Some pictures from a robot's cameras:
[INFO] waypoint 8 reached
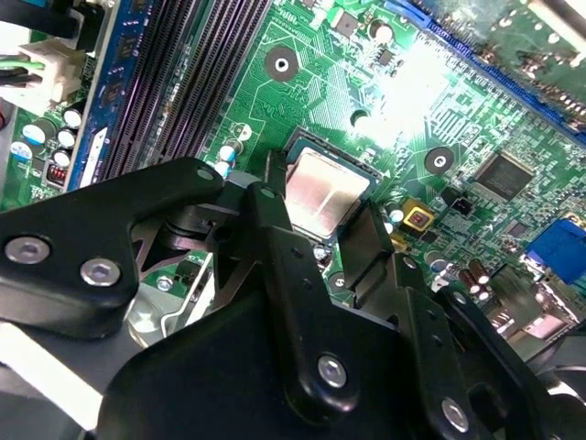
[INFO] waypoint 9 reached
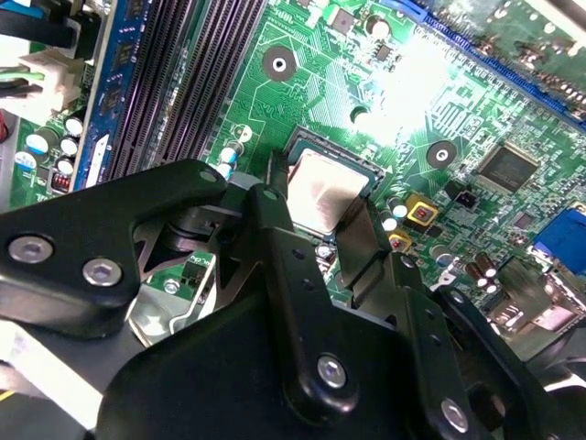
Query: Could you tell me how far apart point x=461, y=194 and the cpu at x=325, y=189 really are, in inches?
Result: 2.2 inches.
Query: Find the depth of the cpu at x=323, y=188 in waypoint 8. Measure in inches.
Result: 5.9 inches.
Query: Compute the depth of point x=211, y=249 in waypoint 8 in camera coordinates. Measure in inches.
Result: 4.4 inches.
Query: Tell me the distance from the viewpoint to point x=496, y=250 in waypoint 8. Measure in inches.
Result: 6.9 inches.
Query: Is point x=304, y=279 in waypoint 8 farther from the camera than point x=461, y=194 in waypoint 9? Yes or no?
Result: No.
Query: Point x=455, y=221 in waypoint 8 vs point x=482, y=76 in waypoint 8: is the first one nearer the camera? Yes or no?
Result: No.
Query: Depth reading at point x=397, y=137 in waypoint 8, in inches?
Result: 5.7 inches.
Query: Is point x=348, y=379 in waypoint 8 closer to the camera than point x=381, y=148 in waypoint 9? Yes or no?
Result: Yes.
